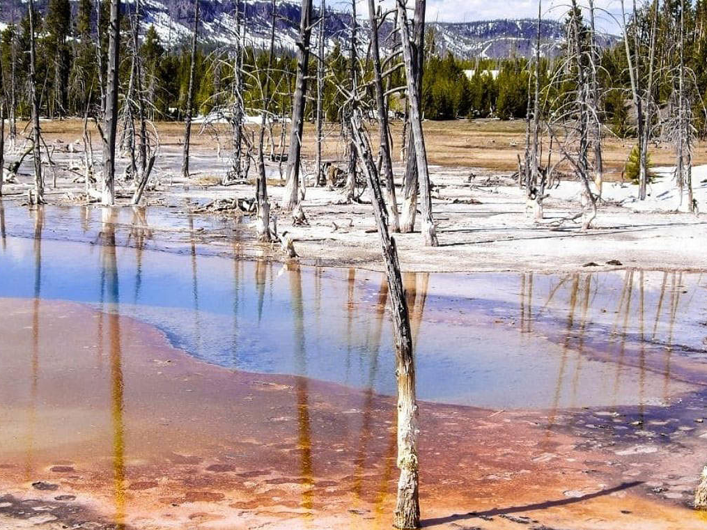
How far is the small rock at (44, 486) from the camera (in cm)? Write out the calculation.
Endpoints: (31, 484), (58, 488)
Real size ≈ 19.6 cm
Apparent size = √((58 - 31)² + (488 - 484)²) = 27 px
Focal length ≈ 1000 px
Distance = focal length · real size / apparent size = 1000 · 19.6 / 27 = 725.9 cm
